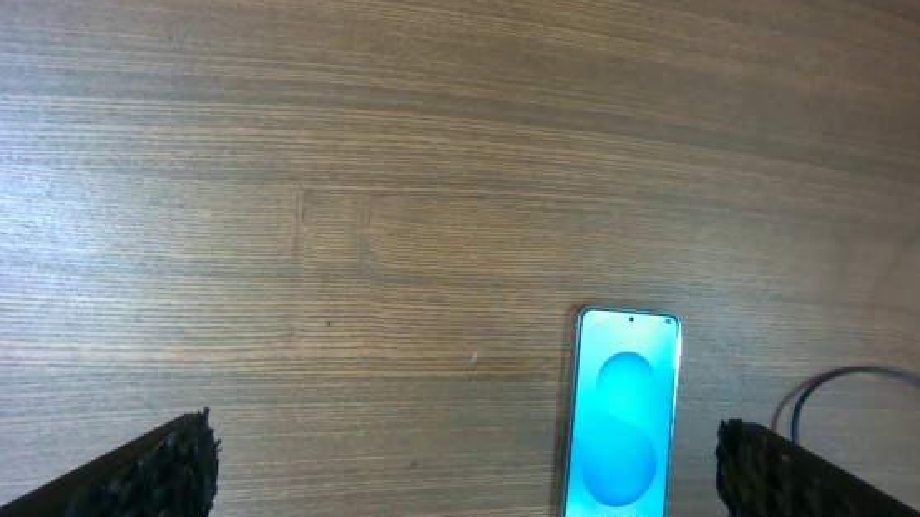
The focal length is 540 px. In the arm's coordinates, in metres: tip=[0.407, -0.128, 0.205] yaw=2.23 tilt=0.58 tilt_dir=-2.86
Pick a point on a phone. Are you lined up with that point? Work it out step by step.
Phone: pixel (626, 363)
Going straight down, the gripper lands at: (384, 345)
Error right in the image ~ 0.150 m
Error up in the image ~ -0.011 m
Image right, in the arm's axes = (cos(yaw), sin(yaw)) = (cos(2.23), sin(2.23)) = (-0.612, 0.790)
Image up, in the arm's axes = (-sin(yaw), cos(yaw)) = (-0.790, -0.612)
Move = error right * image right + error up * image up = 0.150 * (-0.612, 0.790) + (-0.011) * (-0.790, -0.612) = (-0.083, 0.125) m
Goal = tip + move = (0.407, -0.128) + (-0.083, 0.125) = (0.324, -0.003) m
Length of the move = sqrt((-0.083)**2 + 0.125**2) = 0.150 m
Lined up (within 0.02 m)? 0.150 >= 0.02, so no
